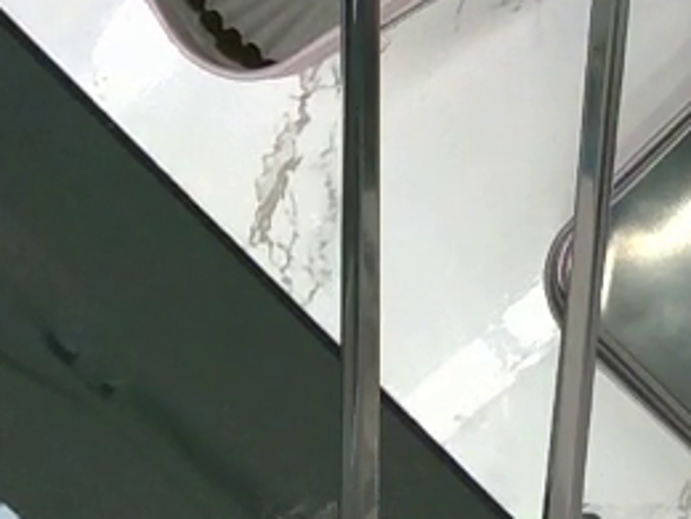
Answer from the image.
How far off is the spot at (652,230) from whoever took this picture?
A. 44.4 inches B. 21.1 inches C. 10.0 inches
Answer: C.
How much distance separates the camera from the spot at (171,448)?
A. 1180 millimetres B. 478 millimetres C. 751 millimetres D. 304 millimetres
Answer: D.
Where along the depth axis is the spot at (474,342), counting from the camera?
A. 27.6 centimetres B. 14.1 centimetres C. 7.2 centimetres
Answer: A.
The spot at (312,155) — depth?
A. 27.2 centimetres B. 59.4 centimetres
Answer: A.
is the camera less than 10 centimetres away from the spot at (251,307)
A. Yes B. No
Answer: B.
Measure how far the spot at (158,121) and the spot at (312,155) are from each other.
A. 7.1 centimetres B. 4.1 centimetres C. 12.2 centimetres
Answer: B.
